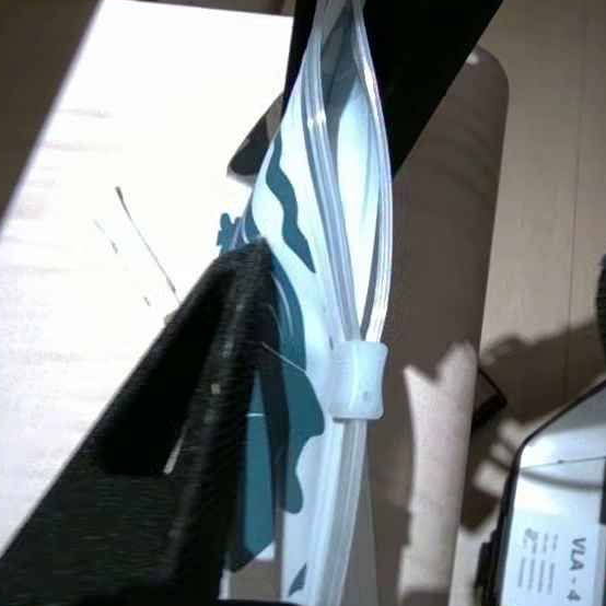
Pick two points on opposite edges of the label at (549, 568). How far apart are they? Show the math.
Real size ≈ 9.9 cm
Edge pixels: (507, 563), (603, 576)
Size in the image = √((603 - 507)² + (576 - 563)²) = 97 px
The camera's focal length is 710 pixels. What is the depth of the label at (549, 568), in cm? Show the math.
Depth = focal length · real size / size in the image = 710 · 9.9 / 97 = 72.5 cm
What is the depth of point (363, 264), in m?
0.119
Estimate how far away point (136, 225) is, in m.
0.315
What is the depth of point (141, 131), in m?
0.336
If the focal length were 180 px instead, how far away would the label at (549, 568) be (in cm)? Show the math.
Depth = focal length · real size / size in the image = 180 · 9.9 / 97 = 18.4 cm
